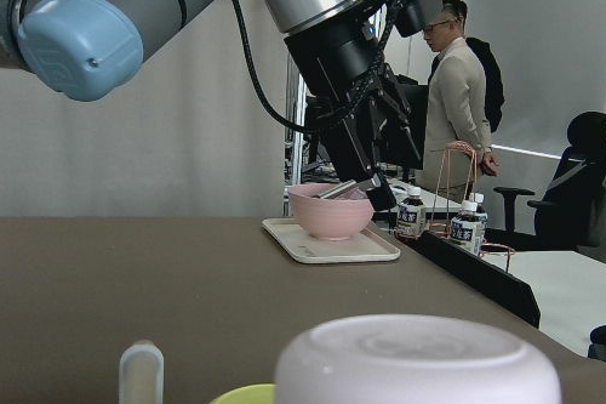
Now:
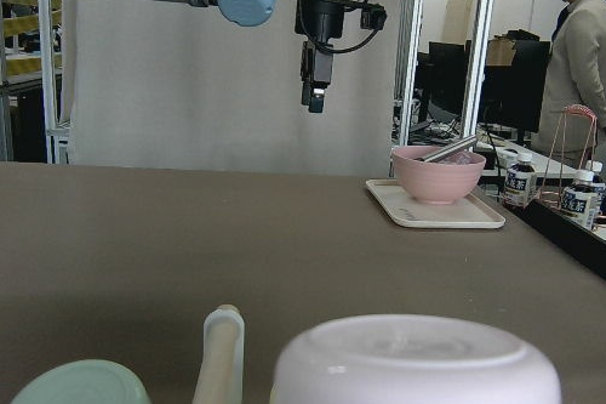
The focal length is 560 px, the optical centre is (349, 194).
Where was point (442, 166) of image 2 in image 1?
[338, 202]
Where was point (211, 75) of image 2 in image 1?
[91, 118]
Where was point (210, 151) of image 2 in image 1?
[91, 197]
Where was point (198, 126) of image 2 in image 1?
[77, 171]
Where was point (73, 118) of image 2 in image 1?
out of view
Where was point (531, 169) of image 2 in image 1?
[420, 202]
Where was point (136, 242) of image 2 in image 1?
[13, 295]
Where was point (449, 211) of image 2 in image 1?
[346, 246]
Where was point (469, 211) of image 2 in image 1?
[366, 245]
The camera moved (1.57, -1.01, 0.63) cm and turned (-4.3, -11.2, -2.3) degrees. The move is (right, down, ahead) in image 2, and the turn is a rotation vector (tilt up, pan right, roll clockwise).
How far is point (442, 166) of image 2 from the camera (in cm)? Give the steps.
Match in image 1: (338, 202)
Lens distortion: small
Corrected for the turn = (338, 202) rotated by (4.3, 11.2, 2.3) degrees = (449, 161)
Disparity in x = 449 − 442 = 7 px, too small to triangulate
Depth ≈ 109.0 cm
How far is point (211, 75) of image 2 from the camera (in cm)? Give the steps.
Match in image 1: (91, 118)
Lens distortion: small
Corrected for the turn = (91, 118) rotated by (4.3, 11.2, 2.3) degrees = (216, 73)
Disparity in x = 216 − 211 = 5 px, too small to triangulate
Depth ≈ 181.3 cm
